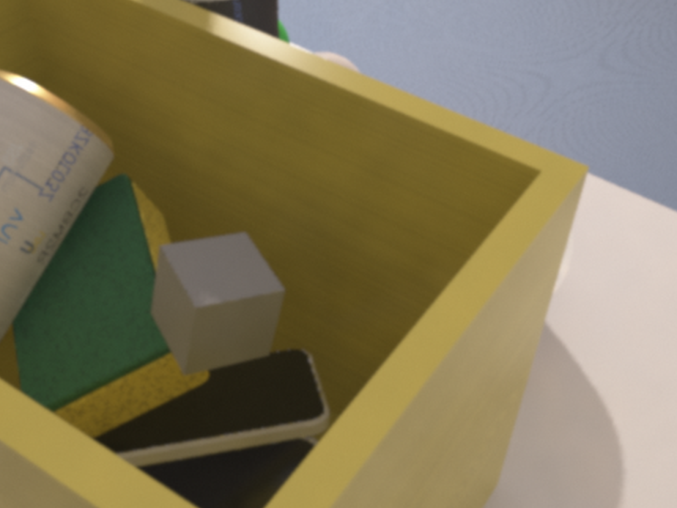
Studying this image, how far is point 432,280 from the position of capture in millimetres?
390

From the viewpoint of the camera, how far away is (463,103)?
211.8 cm

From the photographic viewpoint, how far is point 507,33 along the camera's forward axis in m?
2.359

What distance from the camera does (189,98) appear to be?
0.414 metres

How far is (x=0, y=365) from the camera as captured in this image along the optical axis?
522 mm

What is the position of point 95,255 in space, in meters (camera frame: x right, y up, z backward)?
(-0.108, -0.001, -0.400)

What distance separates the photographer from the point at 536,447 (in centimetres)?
49.4

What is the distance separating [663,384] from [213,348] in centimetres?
30.8

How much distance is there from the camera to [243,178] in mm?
426

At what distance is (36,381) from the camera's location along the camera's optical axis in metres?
0.374

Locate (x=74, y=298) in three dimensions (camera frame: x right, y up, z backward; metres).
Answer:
(-0.114, -0.019, -0.391)

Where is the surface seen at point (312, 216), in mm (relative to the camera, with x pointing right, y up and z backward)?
(-12, 18, -412)

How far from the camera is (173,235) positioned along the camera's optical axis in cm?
49.2
